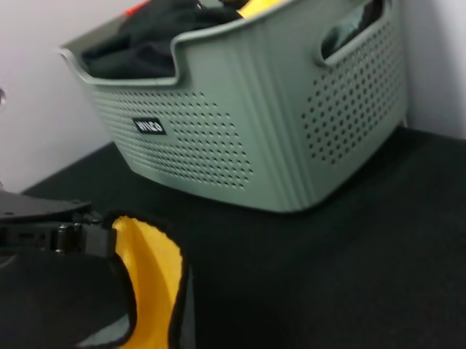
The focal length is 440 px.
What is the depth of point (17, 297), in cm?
47.5
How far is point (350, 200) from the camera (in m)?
0.437
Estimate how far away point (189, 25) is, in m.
0.431
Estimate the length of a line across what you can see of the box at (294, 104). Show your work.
True size ~ 35.8 cm
Edges: (107, 128), (406, 91)
Apparent size = sqrt((406 - 107)**2 + (128 - 91)**2) = 301 px
